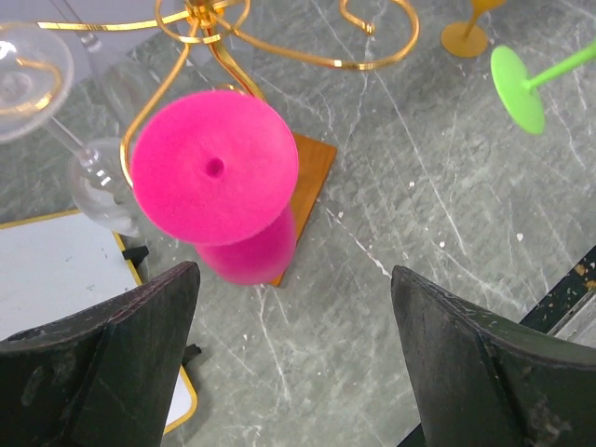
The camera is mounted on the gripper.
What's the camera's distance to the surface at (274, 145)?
around 167mm
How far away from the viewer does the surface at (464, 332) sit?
around 89mm
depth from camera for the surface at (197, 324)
around 465mm
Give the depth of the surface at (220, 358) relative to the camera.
around 452mm
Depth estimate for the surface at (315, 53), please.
around 594mm
